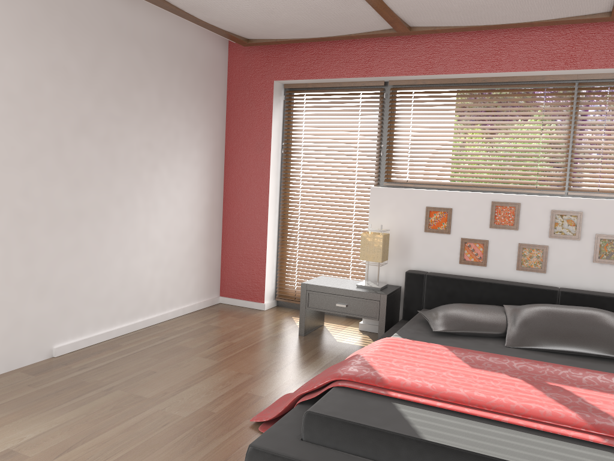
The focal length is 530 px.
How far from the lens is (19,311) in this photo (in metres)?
3.22

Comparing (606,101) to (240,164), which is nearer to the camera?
(606,101)

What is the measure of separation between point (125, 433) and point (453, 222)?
2.73 meters

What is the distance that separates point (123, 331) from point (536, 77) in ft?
12.0

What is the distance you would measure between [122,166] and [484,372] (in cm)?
281

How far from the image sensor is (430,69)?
419 centimetres

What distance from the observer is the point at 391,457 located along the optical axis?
1.99m

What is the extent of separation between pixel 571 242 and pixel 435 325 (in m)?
1.24

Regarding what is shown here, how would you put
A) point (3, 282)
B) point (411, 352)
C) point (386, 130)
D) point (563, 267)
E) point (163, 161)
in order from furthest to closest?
point (386, 130) → point (163, 161) → point (563, 267) → point (3, 282) → point (411, 352)

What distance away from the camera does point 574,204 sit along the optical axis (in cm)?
374

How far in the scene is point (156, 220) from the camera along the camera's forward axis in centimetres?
426

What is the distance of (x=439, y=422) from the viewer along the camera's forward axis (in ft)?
6.87

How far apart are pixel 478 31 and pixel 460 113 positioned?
623 mm

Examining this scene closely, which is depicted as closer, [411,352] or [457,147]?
[411,352]

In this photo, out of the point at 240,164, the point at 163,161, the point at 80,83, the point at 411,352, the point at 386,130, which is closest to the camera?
the point at 411,352

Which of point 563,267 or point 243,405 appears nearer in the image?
point 243,405

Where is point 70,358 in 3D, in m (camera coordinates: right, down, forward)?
(-1.54, 0.83, 3.47)

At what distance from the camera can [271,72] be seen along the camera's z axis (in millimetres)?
4784

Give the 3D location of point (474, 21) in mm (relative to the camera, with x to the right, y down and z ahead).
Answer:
(1137, -1414, 3608)

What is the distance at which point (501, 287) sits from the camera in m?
3.80

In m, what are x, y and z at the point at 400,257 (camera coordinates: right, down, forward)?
(0.76, 0.22, 4.29)

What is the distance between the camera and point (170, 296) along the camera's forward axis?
4504mm

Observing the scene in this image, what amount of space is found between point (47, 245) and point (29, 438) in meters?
1.32
